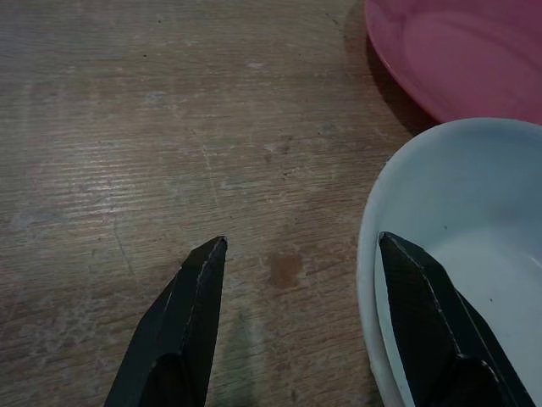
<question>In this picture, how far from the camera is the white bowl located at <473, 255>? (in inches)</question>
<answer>Roughly 5.9 in</answer>
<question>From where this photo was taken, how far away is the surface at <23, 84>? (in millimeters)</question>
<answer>Roughly 154 mm</answer>
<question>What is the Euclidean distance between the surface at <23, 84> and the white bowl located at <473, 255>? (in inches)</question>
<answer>Roughly 8.5 in</answer>
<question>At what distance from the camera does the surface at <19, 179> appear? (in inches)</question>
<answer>Roughly 5.2 in</answer>
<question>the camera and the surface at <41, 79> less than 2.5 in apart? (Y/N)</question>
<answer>N</answer>
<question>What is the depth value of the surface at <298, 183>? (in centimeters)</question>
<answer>Roughly 16.2 cm</answer>
